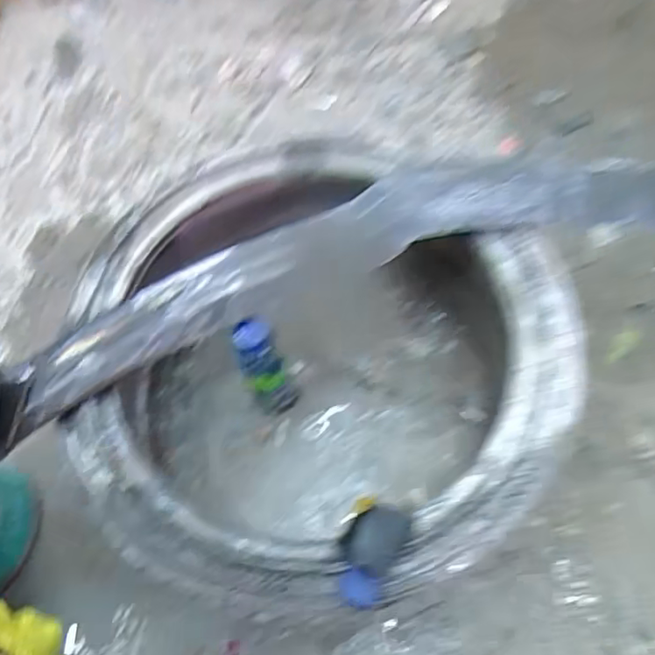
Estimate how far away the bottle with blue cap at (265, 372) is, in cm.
76.2
